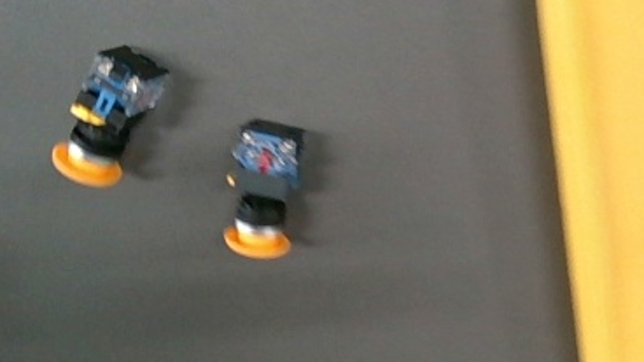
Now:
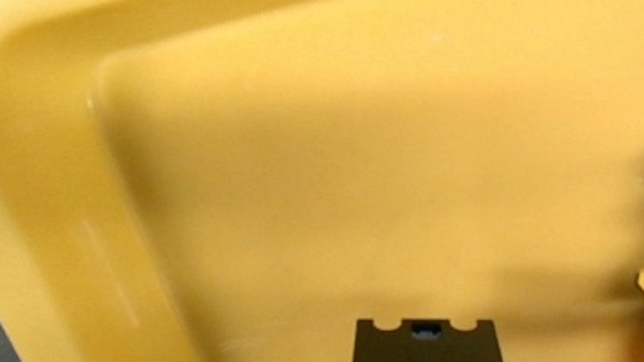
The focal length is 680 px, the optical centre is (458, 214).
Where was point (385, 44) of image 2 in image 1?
out of view
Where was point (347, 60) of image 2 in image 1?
out of view
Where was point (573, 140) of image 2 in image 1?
out of view
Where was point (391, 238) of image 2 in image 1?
out of view
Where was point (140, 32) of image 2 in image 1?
out of view
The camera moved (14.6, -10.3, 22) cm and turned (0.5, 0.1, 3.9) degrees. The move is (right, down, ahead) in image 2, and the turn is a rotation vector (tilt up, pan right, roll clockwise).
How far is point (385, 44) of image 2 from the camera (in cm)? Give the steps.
Same point in image 1: out of view, so can't triangulate
Depth ≈ 15.8 cm
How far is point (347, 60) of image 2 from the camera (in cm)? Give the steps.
Same point in image 1: out of view, so can't triangulate
Depth ≈ 16.0 cm
